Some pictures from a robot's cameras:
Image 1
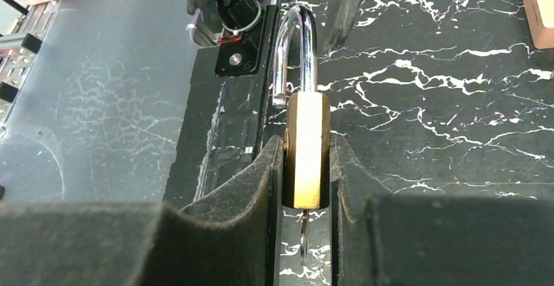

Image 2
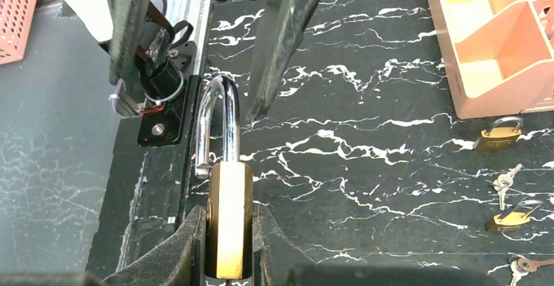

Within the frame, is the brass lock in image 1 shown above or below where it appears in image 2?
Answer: above
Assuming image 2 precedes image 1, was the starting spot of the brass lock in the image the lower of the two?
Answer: yes
